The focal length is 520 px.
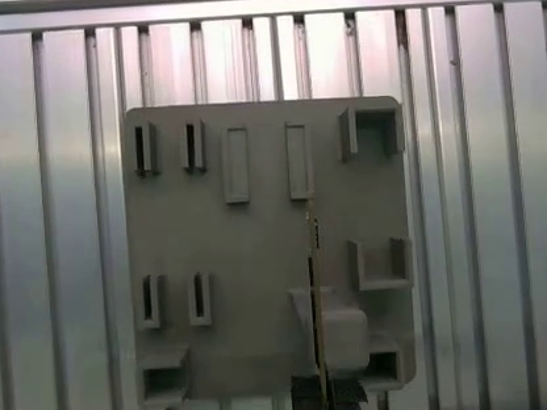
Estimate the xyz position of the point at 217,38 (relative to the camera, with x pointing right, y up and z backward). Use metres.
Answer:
(-0.042, 0.127, -0.398)

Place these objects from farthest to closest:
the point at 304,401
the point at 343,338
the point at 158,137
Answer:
the point at 158,137 → the point at 343,338 → the point at 304,401

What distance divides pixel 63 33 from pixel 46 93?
4.8 cm

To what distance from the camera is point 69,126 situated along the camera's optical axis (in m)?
0.396

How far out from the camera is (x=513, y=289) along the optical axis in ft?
1.298

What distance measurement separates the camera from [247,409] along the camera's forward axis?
391 mm

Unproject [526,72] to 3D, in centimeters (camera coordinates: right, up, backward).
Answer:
(19.9, 10.4, -40.0)

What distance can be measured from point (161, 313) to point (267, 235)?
9.3 centimetres

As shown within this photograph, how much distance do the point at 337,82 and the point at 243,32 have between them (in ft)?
0.271

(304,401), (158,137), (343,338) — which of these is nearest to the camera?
(304,401)

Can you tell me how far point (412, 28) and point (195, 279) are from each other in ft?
0.828

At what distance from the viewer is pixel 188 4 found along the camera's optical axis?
15.67 inches

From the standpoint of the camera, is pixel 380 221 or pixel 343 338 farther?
pixel 380 221

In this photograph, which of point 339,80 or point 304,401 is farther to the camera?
point 339,80

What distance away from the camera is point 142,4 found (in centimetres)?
40.2

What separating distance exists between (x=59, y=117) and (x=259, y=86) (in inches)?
5.99

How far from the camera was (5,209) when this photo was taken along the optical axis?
15.48 inches

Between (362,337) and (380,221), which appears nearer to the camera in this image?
(362,337)

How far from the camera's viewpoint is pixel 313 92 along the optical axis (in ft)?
1.298

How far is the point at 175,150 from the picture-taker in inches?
15.19

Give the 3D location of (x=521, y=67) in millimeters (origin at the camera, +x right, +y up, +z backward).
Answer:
(195, 108, -400)

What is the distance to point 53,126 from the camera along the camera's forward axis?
1.299ft

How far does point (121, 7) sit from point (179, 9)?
44 mm
